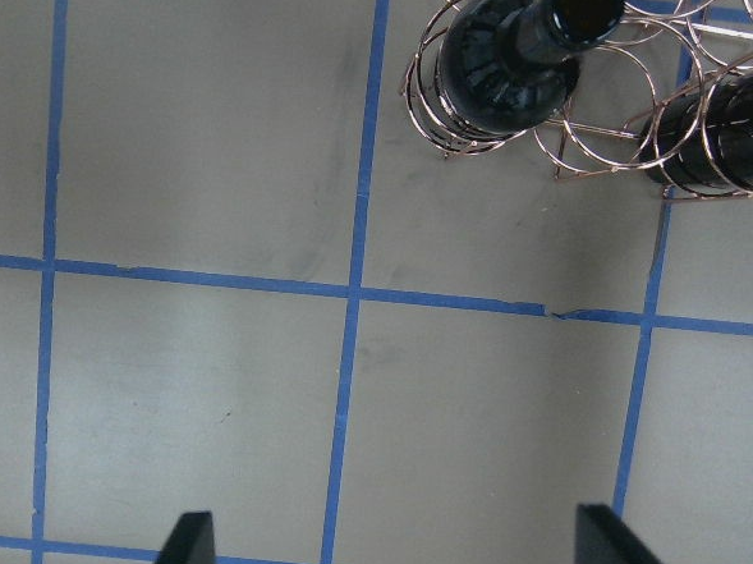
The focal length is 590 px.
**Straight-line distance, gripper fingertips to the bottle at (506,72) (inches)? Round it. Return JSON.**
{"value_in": 8}

